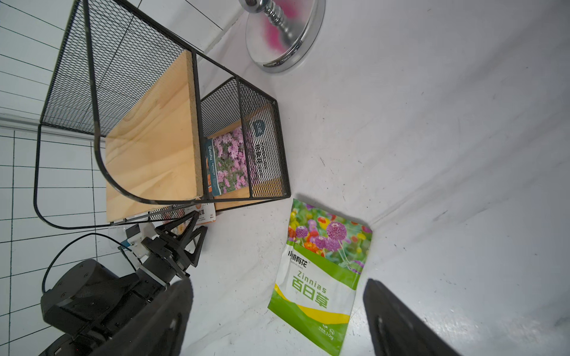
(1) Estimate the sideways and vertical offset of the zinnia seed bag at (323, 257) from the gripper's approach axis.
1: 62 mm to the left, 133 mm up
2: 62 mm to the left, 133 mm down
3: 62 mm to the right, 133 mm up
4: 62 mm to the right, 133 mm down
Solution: 4
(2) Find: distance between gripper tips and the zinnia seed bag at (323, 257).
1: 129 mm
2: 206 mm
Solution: 2
